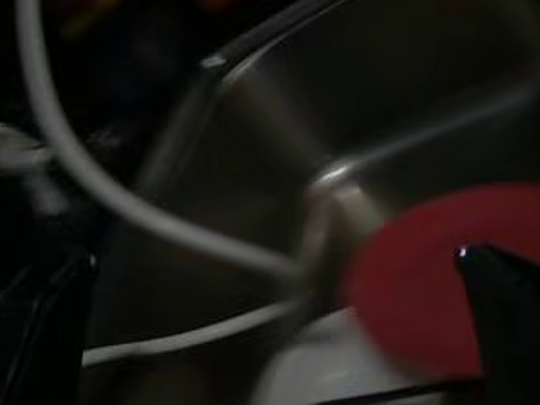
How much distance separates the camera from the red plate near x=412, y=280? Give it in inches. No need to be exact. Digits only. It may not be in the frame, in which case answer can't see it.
21

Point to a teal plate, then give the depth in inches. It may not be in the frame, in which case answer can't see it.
can't see it

